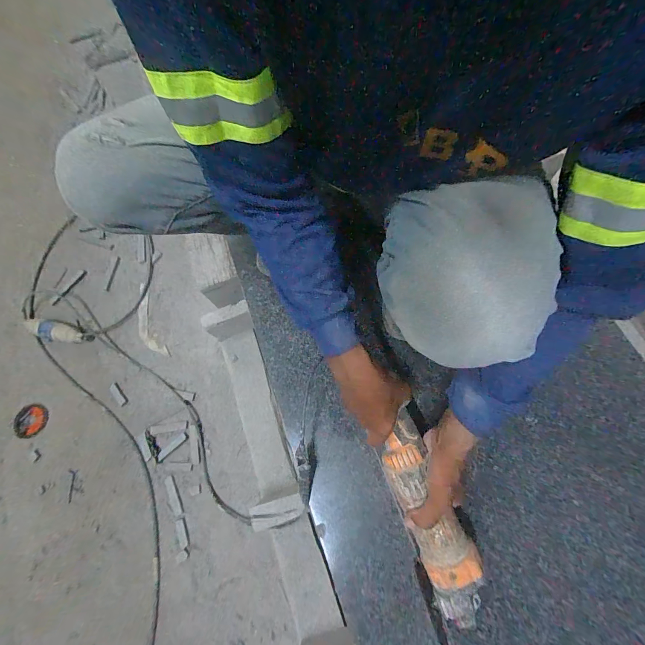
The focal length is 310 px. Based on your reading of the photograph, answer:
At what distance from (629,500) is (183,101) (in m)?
0.79

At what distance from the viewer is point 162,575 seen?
627 millimetres

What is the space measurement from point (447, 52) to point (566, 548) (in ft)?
2.19

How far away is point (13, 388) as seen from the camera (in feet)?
2.82

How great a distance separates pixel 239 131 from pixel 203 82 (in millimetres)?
41

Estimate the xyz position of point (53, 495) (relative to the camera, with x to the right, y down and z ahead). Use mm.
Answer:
(-602, 386, 697)

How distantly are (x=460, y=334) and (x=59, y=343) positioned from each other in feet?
3.15

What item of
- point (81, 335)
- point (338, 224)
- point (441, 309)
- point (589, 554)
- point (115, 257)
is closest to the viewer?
point (441, 309)

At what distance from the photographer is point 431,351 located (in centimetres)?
24.3

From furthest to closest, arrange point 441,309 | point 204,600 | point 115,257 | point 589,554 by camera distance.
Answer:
point 115,257, point 204,600, point 589,554, point 441,309

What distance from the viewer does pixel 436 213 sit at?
0.24 metres

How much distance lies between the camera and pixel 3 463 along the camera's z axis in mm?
714

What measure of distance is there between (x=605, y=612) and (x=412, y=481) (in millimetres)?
363

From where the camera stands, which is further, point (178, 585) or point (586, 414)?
point (178, 585)

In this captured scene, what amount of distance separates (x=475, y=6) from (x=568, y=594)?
0.72m

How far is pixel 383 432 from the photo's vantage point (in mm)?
411

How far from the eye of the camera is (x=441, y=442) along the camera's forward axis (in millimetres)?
399

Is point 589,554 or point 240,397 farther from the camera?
point 240,397

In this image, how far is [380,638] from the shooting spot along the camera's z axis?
458 millimetres

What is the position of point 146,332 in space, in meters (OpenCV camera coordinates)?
(-0.468, 0.027, 0.827)

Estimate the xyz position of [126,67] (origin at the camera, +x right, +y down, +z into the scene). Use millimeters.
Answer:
(-770, -1001, 1226)

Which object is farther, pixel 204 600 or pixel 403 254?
pixel 204 600

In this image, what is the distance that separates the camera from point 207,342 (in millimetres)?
809
